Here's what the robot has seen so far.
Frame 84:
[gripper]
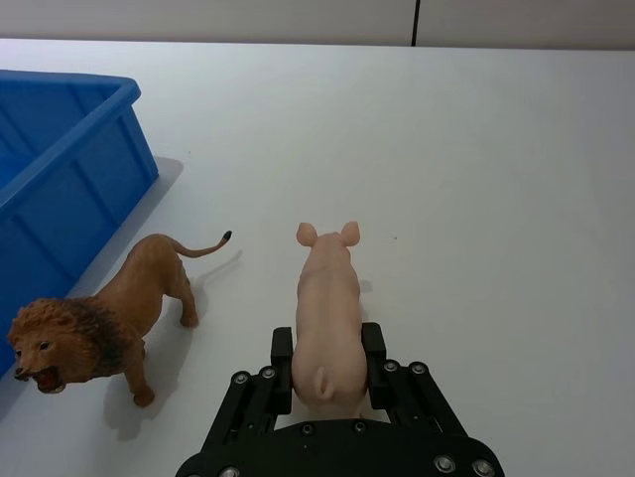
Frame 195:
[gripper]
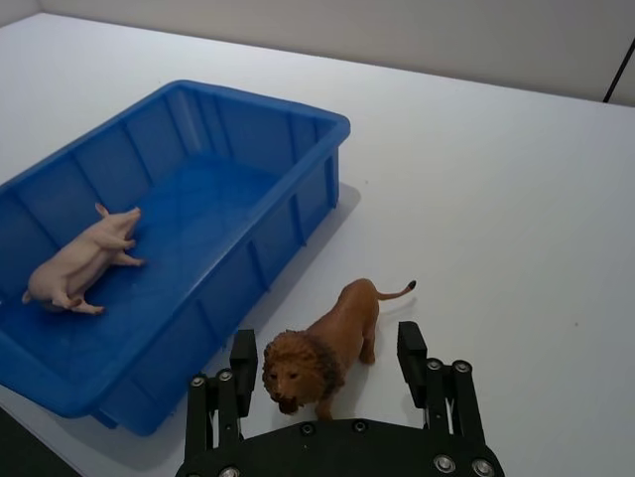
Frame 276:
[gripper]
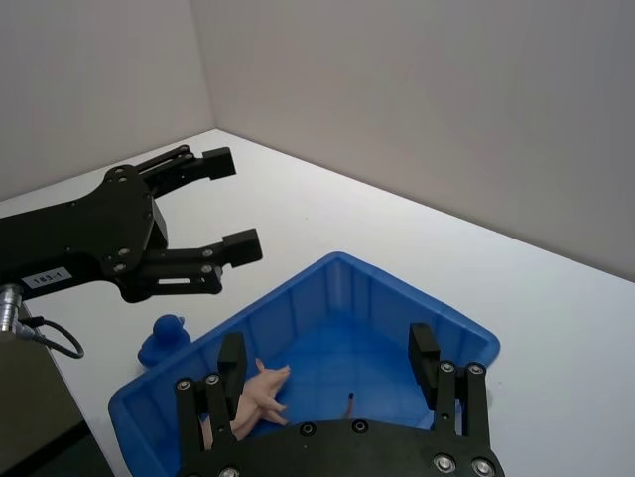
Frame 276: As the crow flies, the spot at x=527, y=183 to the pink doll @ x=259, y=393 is 39 centimeters.
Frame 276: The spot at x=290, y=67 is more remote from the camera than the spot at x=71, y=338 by 26 centimeters.
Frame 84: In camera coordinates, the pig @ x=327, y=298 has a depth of 16 centimeters.
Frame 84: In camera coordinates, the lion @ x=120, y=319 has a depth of 16 centimeters.
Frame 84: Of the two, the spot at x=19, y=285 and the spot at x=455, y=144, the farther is the spot at x=455, y=144.
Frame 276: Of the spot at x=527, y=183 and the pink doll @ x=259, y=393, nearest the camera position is the pink doll @ x=259, y=393.
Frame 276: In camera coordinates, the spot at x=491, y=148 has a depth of 49 centimeters.
